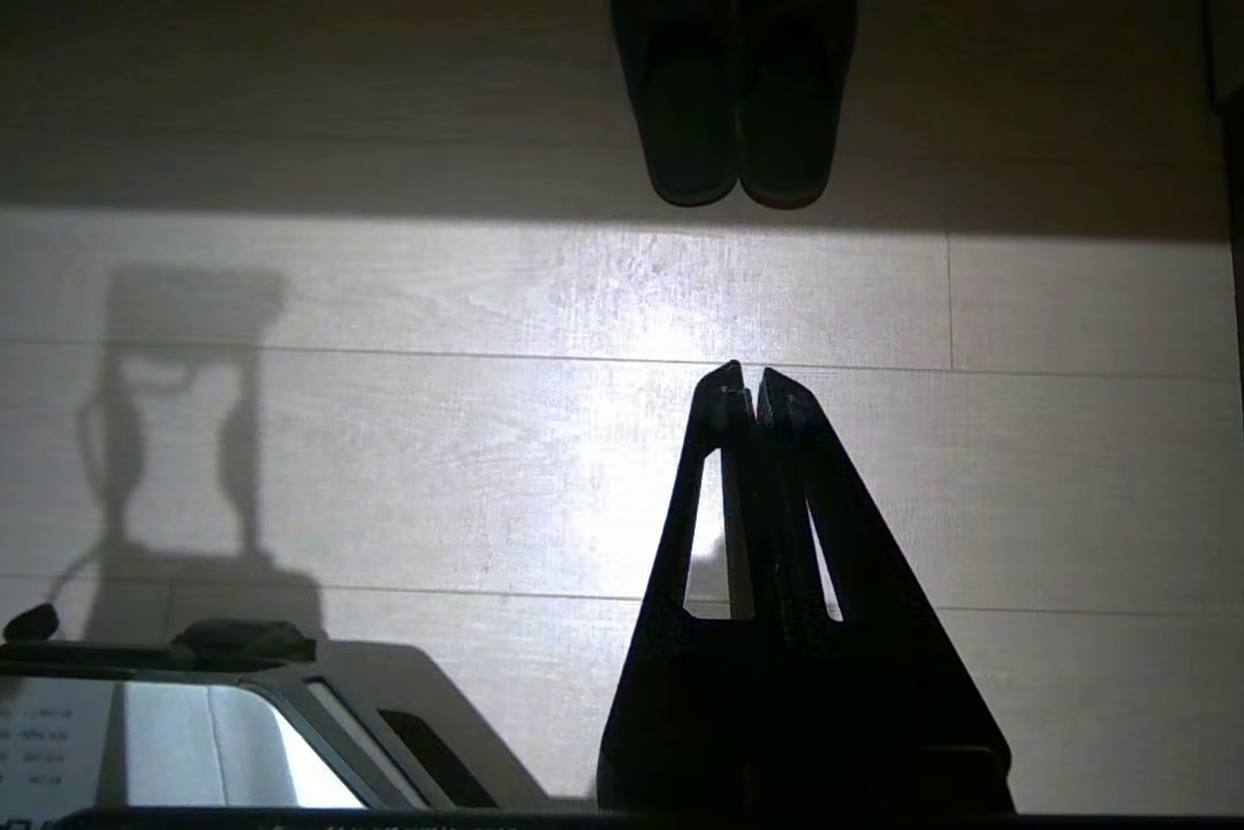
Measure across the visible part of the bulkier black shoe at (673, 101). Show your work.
True size ~ 9.0 cm
Endpoints: (633, 104), (735, 99)
Size in the image = sqrt((735 - 633)**2 + (104 - 99)**2) = 102 px
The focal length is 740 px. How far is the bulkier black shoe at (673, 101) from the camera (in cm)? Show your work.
Distance = focal length * true size / size in the image = 740 * 9.0 / 102 = 65.3 cm
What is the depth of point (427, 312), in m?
0.64
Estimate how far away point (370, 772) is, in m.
0.37
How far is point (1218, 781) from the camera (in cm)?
57.6
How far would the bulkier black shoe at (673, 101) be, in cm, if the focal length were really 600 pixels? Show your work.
Distance = focal length * true size / size in the image = 600 * 9.0 / 102 = 52.9 cm
